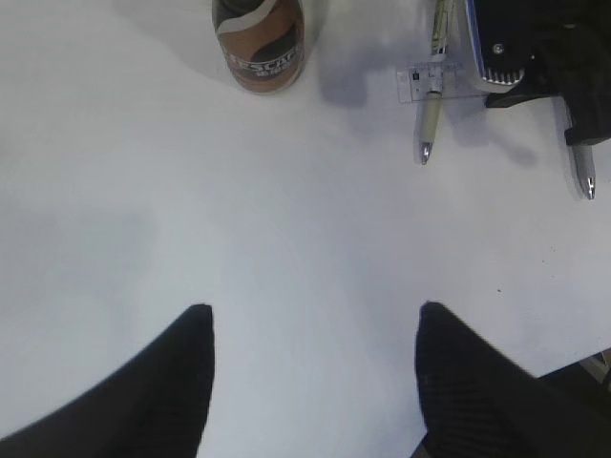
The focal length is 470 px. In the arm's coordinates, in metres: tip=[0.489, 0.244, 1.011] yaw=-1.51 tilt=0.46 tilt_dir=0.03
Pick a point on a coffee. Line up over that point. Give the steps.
Coffee: pixel (260, 39)
Going straight down, the gripper lands at: (306, 284)
Offset right in the image ≈ -0.028 m
Offset up in the image ≈ 0.147 m
Image right, in the arm's axes = (cos(yaw), sin(yaw)) = (cos(-1.51), sin(-1.51)) = (0.061, -0.998)
Image up, in the arm's axes = (-sin(yaw), cos(yaw)) = (0.998, 0.061)
Move = offset right * image right + offset up * image up = -0.028 * (0.061, -0.998) + 0.147 * (0.998, 0.061) = (0.145, 0.037) m
Target = tip + move = (0.489, 0.244) + (0.145, 0.037) = (0.634, 0.281) m
Length of the move = sqrt(0.145^2 + 0.037^2) = 0.150 m
Lined up to begin with (within 0.02 m)? 0.150 >= 0.02, so no
